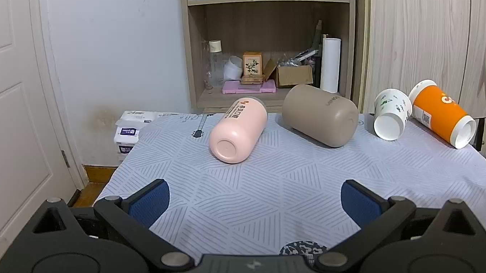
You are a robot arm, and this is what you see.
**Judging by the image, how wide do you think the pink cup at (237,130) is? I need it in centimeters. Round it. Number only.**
6

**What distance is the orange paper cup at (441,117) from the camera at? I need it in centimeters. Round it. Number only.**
38

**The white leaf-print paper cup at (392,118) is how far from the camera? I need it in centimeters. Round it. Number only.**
38

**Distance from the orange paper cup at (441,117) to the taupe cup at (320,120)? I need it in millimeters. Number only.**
229

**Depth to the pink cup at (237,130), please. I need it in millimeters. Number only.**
341

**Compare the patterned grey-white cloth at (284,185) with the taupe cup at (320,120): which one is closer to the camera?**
patterned grey-white cloth

